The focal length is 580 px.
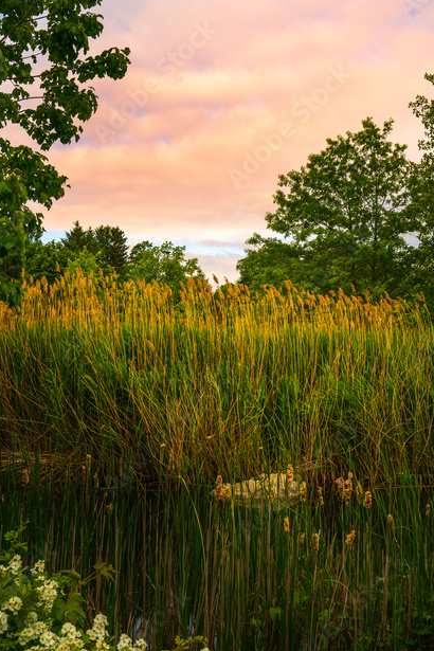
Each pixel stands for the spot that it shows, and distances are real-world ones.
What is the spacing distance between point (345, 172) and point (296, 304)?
16982 mm

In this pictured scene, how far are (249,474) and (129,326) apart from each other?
1927mm

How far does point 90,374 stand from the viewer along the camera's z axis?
17.7ft

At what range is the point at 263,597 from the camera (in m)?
2.85

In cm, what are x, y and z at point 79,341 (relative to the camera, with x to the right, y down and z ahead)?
(-133, 15, 562)

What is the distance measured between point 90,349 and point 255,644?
340 cm

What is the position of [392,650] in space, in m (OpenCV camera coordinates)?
(0.75, 1.39, 2.56)

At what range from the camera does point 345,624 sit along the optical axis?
2.73m

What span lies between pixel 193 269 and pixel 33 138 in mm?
9715

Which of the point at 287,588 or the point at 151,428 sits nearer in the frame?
the point at 287,588

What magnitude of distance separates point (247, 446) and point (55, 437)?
1.70m

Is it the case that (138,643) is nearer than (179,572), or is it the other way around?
(138,643)

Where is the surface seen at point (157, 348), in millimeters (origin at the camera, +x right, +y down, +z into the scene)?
(-568, 216, 5509)

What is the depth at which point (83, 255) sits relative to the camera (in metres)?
13.1

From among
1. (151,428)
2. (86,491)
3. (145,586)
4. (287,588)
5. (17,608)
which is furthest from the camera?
(151,428)

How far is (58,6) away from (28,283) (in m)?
3.44

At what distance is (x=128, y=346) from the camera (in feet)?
18.4

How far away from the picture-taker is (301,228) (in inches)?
927

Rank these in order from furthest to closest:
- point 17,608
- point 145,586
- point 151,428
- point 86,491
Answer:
1. point 151,428
2. point 86,491
3. point 145,586
4. point 17,608

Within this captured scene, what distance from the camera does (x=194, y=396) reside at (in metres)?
5.01

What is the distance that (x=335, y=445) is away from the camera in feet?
16.2

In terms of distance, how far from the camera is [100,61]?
6.79m

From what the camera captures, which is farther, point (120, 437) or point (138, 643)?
point (120, 437)
